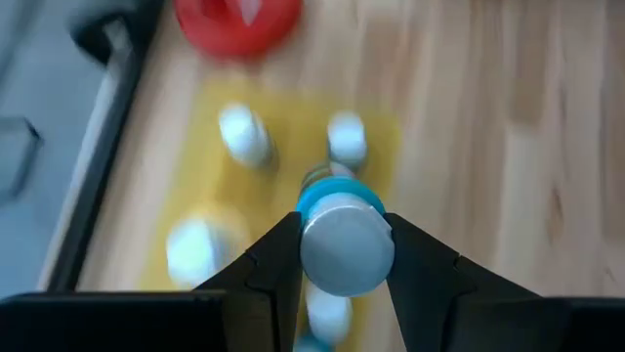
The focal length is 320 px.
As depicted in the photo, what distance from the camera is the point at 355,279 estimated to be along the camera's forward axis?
0.09 meters

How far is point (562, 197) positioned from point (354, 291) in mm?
318

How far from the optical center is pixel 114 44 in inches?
14.21

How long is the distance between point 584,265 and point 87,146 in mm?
519

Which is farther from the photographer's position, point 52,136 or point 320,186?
point 52,136

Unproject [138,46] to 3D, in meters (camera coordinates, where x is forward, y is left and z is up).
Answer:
(0.359, 0.202, 0.151)

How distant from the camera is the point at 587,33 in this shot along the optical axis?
13.27 inches

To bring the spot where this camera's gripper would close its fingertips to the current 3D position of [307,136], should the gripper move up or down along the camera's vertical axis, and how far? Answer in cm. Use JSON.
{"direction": "up", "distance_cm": 6.4}

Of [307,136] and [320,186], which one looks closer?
[320,186]

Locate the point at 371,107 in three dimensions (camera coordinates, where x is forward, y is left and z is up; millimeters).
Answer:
(340, -61, 77)

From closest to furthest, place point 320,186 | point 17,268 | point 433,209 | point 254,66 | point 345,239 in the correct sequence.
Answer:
1. point 345,239
2. point 320,186
3. point 433,209
4. point 254,66
5. point 17,268

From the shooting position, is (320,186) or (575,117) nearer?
(320,186)

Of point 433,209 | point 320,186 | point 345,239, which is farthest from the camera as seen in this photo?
point 433,209

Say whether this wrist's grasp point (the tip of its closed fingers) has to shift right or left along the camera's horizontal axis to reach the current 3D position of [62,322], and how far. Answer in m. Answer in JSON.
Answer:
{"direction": "left", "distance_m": 0.038}

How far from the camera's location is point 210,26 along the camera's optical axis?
13.44 inches

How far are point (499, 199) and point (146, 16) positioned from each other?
0.43m

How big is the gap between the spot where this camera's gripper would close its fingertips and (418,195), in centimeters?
23.0

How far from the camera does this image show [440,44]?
34.8 cm

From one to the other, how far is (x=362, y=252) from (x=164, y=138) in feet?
1.06

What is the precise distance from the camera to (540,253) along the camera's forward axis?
0.30 metres

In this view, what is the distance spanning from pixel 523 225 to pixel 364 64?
23.2cm

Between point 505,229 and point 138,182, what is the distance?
0.38 m

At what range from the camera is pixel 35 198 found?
4.083 ft

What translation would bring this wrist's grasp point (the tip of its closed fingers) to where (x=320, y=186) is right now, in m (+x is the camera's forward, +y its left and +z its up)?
(0.008, 0.008, 0.016)

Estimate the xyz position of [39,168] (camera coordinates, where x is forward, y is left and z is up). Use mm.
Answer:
(1266, 1113, 40)

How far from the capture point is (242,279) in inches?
2.49

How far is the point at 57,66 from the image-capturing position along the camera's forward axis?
1.35 metres
